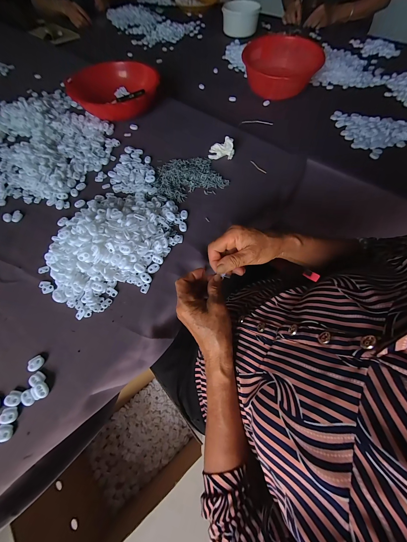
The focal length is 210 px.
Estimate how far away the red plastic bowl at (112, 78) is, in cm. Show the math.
Edge pixels: (64, 84), (159, 84)
Physical size ~ 26.7 cm
Size in pixels = 159 - 64 = 95 px
Distance from the camera = focal length * physical size / size in pixels = 210 * 26.7 / 95 = 59.0 cm
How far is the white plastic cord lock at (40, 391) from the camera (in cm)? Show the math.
Edge pixels: (32, 395), (48, 387)
Physical size ~ 2.6 cm
Size in pixels = sqrt((48 - 32)**2 + (395 - 387)**2) = 18 px
Distance from the camera = focal length * physical size / size in pixels = 210 * 2.6 / 18 = 30.3 cm
